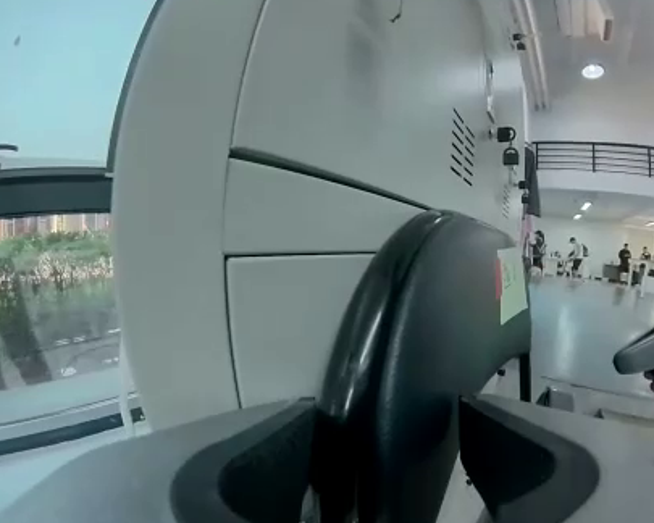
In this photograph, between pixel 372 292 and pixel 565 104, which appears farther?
pixel 565 104

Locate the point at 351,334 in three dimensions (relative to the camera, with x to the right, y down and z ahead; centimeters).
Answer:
(0.9, 3.0, 9.8)

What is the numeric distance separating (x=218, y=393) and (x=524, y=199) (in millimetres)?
647

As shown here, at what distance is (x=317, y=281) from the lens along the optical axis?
0.097 metres

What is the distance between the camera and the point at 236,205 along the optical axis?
7.3 cm

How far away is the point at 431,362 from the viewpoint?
0.343 ft

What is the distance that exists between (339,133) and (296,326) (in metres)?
0.079

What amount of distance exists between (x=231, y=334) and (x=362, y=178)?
83mm

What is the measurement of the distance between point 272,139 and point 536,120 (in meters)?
7.867

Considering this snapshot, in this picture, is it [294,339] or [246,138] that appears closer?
[246,138]

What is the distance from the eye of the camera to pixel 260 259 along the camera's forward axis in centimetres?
8.0

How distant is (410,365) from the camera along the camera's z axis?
0.310ft

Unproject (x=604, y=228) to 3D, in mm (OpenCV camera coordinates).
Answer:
(7021, -1027, 3775)

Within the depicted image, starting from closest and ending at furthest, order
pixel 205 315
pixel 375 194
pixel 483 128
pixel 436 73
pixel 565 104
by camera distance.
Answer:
1. pixel 205 315
2. pixel 375 194
3. pixel 436 73
4. pixel 483 128
5. pixel 565 104

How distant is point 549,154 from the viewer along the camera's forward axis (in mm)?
4378

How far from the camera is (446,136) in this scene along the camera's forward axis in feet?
0.548

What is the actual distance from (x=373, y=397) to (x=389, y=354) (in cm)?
1.8

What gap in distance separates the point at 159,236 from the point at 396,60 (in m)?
0.144

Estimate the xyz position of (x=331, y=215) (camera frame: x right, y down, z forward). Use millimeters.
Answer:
(2, -19, 99)

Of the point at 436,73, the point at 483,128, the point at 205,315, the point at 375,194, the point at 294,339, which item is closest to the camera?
the point at 205,315

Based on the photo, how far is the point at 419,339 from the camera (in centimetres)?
10.0

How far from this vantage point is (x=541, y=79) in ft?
11.388

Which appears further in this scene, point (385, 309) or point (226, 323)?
point (385, 309)
